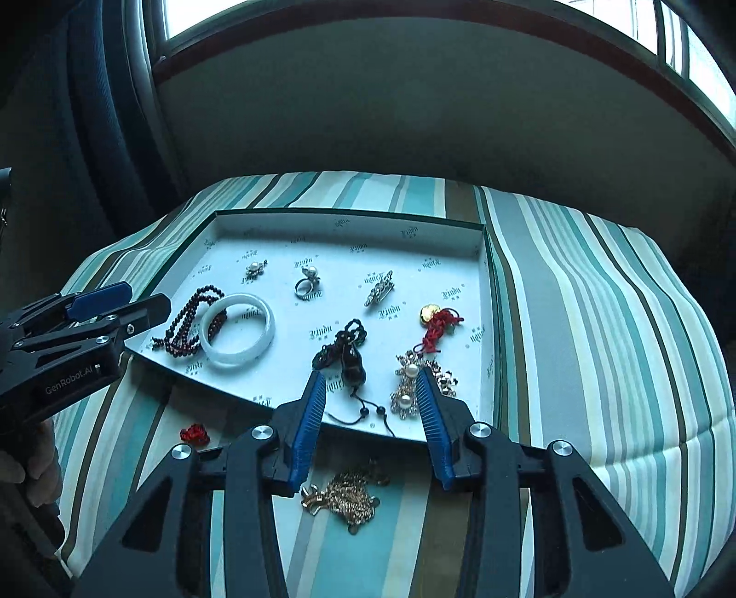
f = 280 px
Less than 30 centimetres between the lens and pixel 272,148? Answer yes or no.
No
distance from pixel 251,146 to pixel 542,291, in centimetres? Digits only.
79.4
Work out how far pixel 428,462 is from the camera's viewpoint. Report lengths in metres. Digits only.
0.159
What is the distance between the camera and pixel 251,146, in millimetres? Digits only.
655
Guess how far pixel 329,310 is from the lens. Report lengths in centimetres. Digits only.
24.3
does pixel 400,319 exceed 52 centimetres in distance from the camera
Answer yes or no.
No
